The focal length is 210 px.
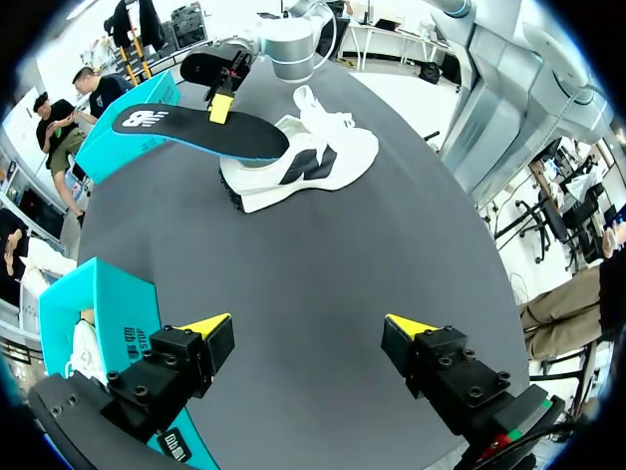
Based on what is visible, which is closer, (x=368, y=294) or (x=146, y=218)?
(x=368, y=294)

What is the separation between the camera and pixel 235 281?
0.962 ft

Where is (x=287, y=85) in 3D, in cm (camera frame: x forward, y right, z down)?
(55.7, -8.0, -48.8)

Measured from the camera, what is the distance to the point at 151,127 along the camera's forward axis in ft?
0.540

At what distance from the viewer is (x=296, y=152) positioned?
283 millimetres

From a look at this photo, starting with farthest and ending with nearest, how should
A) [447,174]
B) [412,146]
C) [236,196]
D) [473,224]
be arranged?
[412,146]
[447,174]
[473,224]
[236,196]

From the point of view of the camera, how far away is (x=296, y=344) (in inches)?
10.20

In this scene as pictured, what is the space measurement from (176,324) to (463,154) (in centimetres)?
92.3

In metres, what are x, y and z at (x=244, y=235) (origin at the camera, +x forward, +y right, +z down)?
(0.326, -0.109, 0.001)

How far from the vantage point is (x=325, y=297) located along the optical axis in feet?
0.947

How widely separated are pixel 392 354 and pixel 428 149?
506mm

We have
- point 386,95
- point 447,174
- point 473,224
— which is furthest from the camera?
point 386,95

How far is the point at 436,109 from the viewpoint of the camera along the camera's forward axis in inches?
75.44

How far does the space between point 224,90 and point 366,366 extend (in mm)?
429

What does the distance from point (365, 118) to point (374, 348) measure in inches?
20.25

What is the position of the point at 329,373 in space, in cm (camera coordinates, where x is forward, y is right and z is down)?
(24.2, 2.3, 18.9)

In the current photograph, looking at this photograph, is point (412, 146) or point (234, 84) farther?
point (412, 146)

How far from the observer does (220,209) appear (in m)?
0.347

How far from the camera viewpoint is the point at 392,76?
2274 mm

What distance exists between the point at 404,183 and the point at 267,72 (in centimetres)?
67.7

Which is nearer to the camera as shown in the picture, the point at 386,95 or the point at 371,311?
the point at 371,311

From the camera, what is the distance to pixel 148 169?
1.300ft

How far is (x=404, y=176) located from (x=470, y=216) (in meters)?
0.175
